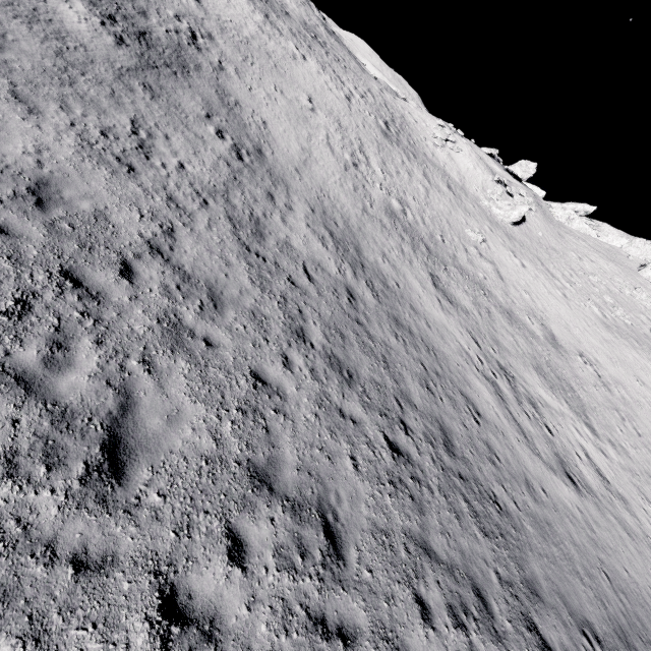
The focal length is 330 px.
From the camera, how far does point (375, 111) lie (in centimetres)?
3112

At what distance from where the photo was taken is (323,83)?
26.5 meters

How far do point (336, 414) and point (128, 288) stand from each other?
5521 mm

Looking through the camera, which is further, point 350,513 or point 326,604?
point 350,513

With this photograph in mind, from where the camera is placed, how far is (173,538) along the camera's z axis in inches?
186

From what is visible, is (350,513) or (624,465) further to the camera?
(624,465)

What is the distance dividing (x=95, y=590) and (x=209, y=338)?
446cm

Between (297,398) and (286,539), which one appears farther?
(297,398)

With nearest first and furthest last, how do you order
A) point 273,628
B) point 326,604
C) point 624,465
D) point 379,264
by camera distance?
point 273,628 < point 326,604 < point 379,264 < point 624,465

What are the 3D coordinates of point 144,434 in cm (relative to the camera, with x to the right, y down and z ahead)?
(-297, 180, 535)

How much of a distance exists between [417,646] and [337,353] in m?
6.45

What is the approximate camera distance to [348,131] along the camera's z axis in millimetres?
24219

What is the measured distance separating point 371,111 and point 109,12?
23.0 m

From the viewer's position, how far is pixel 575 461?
15.2m

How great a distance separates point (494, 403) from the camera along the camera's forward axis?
14.4 m

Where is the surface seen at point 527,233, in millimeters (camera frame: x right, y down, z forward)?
(22467, -10243, 36219)

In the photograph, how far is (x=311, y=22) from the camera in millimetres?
38406

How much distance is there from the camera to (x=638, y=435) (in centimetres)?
2000

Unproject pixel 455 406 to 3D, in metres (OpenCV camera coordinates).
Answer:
(4.82, 3.01, 12.10)

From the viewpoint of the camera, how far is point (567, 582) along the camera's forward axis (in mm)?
9555

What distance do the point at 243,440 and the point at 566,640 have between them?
9.58m

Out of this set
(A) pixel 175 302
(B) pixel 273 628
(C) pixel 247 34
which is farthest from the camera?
(C) pixel 247 34

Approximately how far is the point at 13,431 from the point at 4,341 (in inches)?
58.3
